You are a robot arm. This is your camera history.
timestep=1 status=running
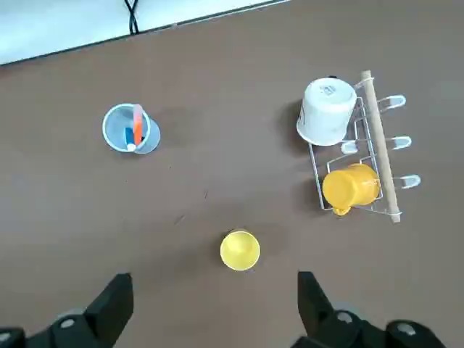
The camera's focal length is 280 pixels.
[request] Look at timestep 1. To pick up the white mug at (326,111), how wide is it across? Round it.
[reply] It measures about 0.09 meters.
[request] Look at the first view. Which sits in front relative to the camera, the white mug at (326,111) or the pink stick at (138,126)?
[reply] The white mug, it seems.
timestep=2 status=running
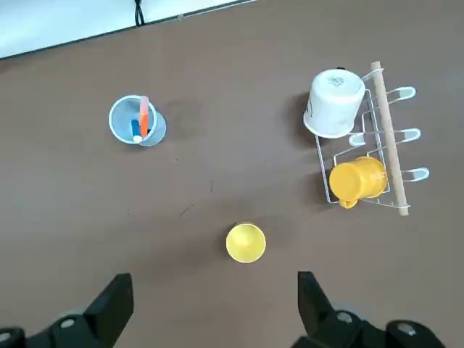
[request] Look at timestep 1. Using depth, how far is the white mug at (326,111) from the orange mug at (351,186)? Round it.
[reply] Roughly 0.13 meters in a straight line.
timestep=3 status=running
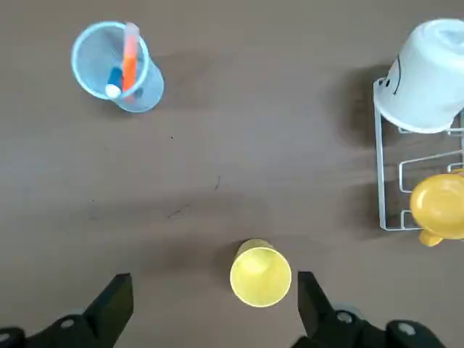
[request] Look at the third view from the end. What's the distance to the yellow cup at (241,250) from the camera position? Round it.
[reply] About 0.58 meters from the camera.
